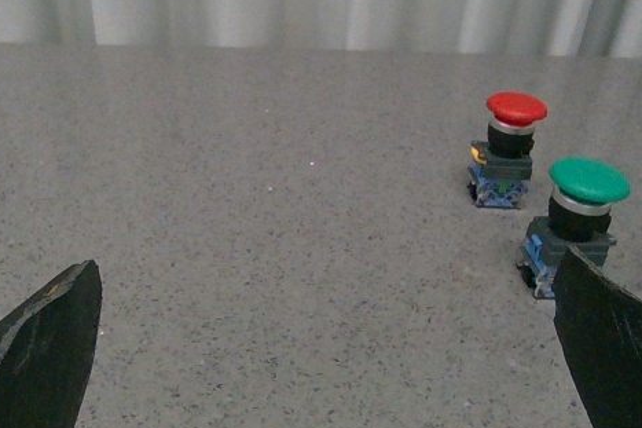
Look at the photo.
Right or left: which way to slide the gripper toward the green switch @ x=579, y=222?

That's right.

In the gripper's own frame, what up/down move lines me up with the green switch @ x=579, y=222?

You'd move 10.1 cm down.

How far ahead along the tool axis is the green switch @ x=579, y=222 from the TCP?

Approx. 15.2 cm.

